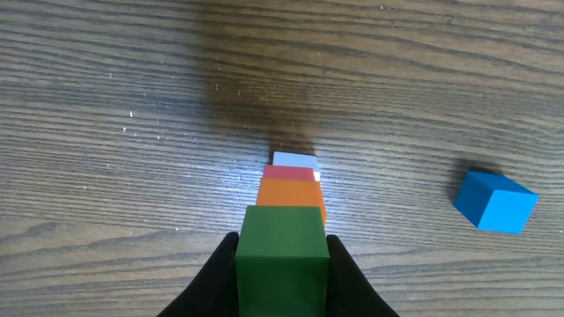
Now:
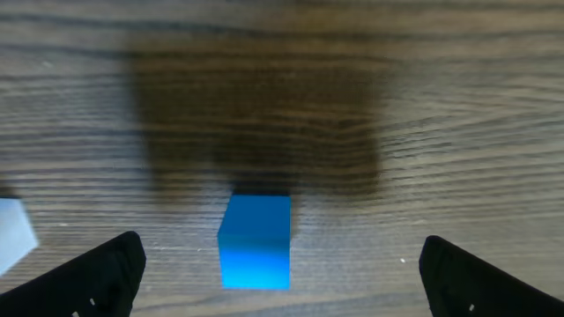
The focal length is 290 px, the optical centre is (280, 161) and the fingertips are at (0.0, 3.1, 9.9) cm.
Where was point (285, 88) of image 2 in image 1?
[534, 103]
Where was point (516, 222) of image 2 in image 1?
out of view
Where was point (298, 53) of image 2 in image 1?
[551, 84]
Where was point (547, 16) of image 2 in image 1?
out of view
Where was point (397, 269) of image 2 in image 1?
[555, 238]
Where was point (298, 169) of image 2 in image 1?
[519, 157]
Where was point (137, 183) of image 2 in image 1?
[407, 156]
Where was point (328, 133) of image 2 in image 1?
[547, 135]
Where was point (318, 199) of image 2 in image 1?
[522, 180]
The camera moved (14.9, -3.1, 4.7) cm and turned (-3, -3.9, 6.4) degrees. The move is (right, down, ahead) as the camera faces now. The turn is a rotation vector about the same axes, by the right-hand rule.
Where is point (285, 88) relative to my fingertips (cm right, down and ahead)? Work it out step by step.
In image 1: (534, 103)
Lens distortion: small
Corrected for the turn = (534, 103) rotated by (3, 3.9, -6.4) degrees = (566, 51)
Disparity in x = 566 − 285 = 281 px
Pixels from centre = 566 − 280 = 286 px
Depth = (focal length × move right − pixels from centre × move ahead) / disparity = (290 × 14.9 − 286 × 4.7) / 281 = (4321 − 1344.2) / 281 = 2976.8 / 281 = 10.6 cm
Right of the camera = (x − centre x) × depth / focal length = (285 − 280) × 10.6 / 290 = 0.2 cm
Down from the camera = (y − centre y) × depth / focal length = (88 − 161) × 10.6 / 290 = -2.7 cm
From the fingertips = (right, down, depth) − fingertips = (0.2, -2.7, 10.6) − (0.0, 3.1, 9.9) = (0.2, -5.8, 0.7) cm
Between the fingers? no
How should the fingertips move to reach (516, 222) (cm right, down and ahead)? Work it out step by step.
In image 1: out of view, so can't triangulate
Estimated depth ≈ 12.5 cm
Right of the camera = (x − centre x) × depth / focal length = (516 − 280) × 12.5 / 290 = 10.2 cm
Down from the camera = (y − centre y) × depth / focal length = (222 − 161) × 12.5 / 290 = 2.6 cm
From the fingertips = (right, down, depth) − fingertips = (10.2, 2.6, 12.5) − (0.0, 3.1, 9.9) = (10.2, -0.5, 2.6) cm
Between the fingers? no
